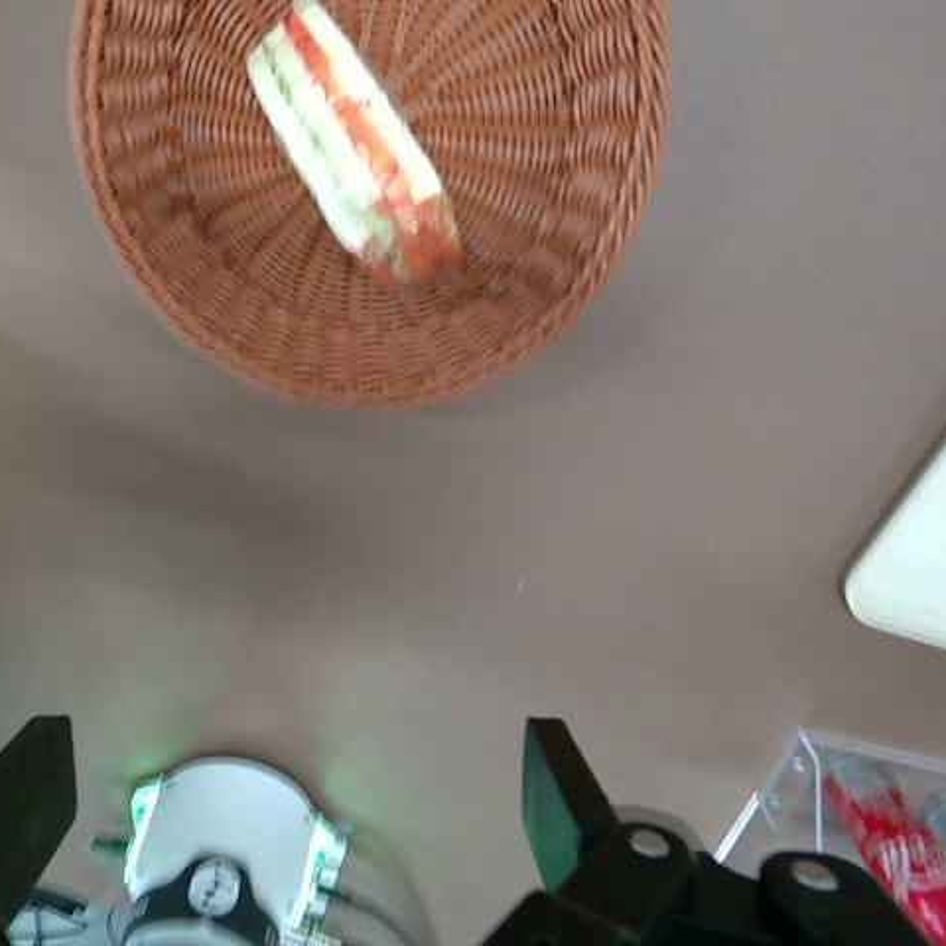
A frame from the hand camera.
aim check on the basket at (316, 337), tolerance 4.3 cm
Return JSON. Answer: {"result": false}
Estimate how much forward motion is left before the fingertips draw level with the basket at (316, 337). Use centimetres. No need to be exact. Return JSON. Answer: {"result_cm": 32}
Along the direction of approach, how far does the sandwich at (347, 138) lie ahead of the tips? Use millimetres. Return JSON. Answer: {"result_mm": 204}
